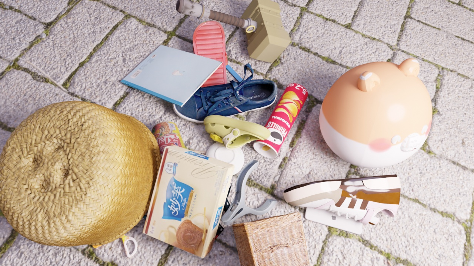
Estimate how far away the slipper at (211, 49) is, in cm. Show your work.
Opposite edges: (206, 21), (213, 85)
Real size across the view ≈ 19.4 cm
Apparent size = sqrt((213 - 206)^2 + (85 - 21)^2) = 64 px
Focal length ≈ 340 px
Depth = focal length * real size / apparent size = 340 * 19.4 / 64 = 103.1 cm
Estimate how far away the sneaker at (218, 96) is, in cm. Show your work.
Opposite edges: (188, 121), (269, 80)
Real size across the view ≈ 24.4 cm
Apparent size = sqrt((269 - 188)^2 + (121 - 80)^2) = 91 px
Depth = focal length * real size / apparent size = 340 * 24.4 / 91 = 91.2 cm
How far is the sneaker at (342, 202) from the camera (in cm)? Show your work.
Opposite edges: (284, 200), (400, 190)
Real size across the view ≈ 28.6 cm
Apparent size = sqrt((400 - 284)^2 + (200 - 190)^2) = 116 px
Depth = focal length * real size / apparent size = 340 * 28.6 / 116 = 83.8 cm
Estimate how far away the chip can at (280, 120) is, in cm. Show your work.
Opposite edges: (299, 84), (263, 156)
Real size across the view ≈ 22.4 cm
Apparent size = sqrt((299 - 263)^2 + (156 - 84)^2) = 80 px
Depth = focal length * real size / apparent size = 340 * 22.4 / 80 = 95.2 cm
